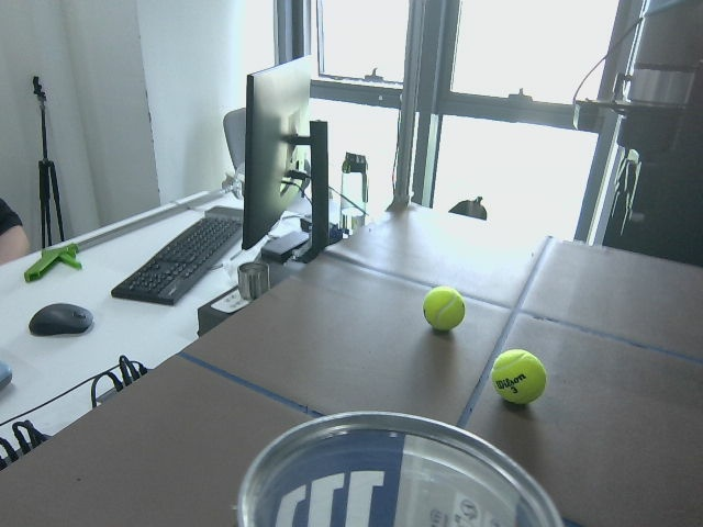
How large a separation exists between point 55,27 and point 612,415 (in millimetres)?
2406

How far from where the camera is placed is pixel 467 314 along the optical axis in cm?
86.9

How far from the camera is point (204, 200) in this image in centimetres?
160.3

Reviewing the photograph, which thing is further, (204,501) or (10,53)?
(10,53)

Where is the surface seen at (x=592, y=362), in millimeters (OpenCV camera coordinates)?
(358, 143, 759)

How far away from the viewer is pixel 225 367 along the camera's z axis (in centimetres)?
71.0

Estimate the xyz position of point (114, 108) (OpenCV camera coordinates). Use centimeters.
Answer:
(-98.9, -66.1, 212.9)

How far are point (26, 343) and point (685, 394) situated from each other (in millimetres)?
1058

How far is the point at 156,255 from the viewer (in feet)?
3.975

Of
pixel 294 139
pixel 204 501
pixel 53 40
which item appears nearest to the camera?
pixel 204 501

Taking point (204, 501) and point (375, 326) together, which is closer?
point (204, 501)

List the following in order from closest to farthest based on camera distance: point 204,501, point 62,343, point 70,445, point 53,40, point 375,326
point 204,501 < point 70,445 < point 375,326 < point 62,343 < point 53,40

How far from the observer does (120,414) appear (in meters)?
0.618

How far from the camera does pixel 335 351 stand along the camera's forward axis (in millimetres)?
758

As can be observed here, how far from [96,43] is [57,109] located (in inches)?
14.33

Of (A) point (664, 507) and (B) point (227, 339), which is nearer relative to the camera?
(A) point (664, 507)

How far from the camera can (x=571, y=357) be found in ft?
2.523

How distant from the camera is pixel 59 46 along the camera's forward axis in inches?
83.08

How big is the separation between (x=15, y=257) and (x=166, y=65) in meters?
1.052

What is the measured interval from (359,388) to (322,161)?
2.001 feet

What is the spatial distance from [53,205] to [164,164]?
2.184 ft

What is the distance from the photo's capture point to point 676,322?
874 millimetres

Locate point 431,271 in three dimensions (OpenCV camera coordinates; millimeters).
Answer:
(156, 10, 1010)
